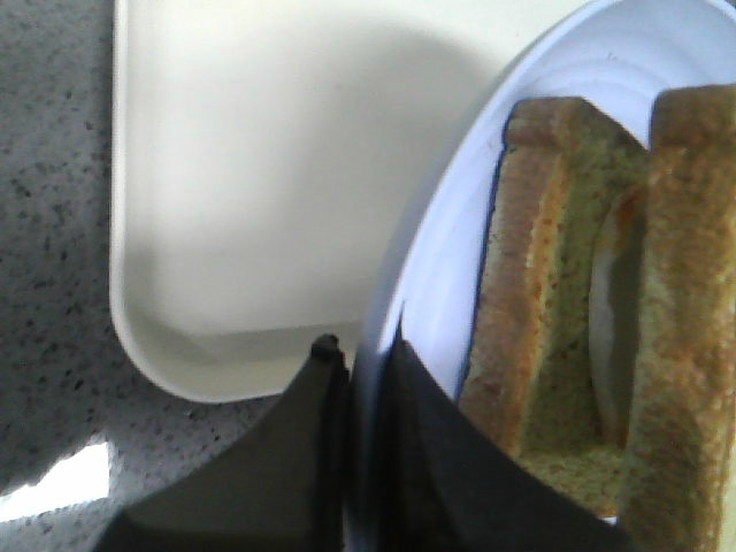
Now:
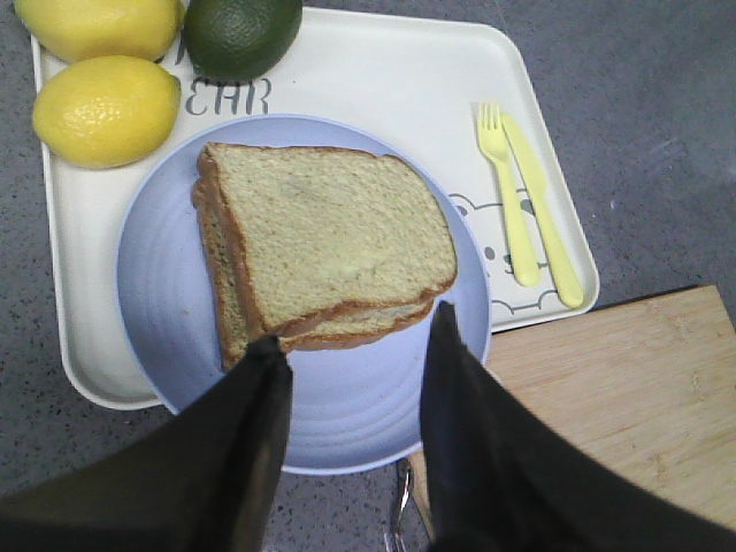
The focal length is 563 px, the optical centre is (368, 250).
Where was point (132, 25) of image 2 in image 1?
out of view
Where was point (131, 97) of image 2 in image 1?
out of view
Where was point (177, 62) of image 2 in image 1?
out of view
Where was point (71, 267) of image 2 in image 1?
[131, 135]
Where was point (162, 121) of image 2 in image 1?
out of view
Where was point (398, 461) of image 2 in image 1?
hidden
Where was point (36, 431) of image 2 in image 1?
[42, 401]
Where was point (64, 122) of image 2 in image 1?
out of view
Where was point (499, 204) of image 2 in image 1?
hidden
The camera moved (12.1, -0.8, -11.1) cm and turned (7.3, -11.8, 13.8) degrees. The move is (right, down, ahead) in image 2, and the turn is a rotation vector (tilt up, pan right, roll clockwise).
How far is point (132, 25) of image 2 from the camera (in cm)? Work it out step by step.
Match in image 1: out of view, so can't triangulate
Depth ≈ 31.5 cm
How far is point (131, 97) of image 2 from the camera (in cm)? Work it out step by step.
Match in image 1: out of view, so can't triangulate
Depth ≈ 30.4 cm
